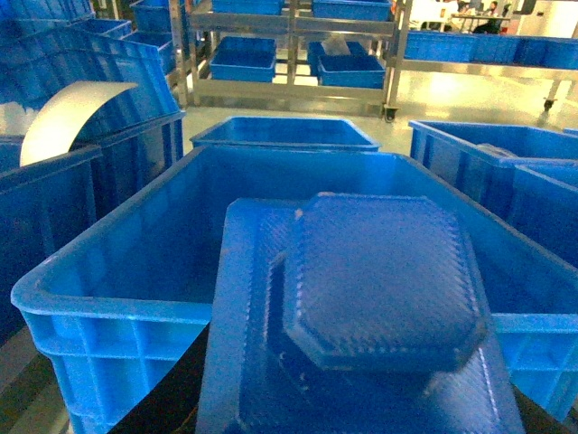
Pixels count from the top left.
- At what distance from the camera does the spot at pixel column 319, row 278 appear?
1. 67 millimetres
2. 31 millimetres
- 1
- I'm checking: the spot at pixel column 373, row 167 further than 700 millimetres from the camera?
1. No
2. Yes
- 1
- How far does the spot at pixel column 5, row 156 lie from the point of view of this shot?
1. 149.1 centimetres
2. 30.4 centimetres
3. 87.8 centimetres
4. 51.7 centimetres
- 4
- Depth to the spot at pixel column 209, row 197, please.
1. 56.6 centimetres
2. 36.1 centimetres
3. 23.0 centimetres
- 1
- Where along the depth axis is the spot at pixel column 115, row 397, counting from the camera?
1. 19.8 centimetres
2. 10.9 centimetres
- 1
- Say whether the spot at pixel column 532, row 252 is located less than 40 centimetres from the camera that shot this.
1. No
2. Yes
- 2
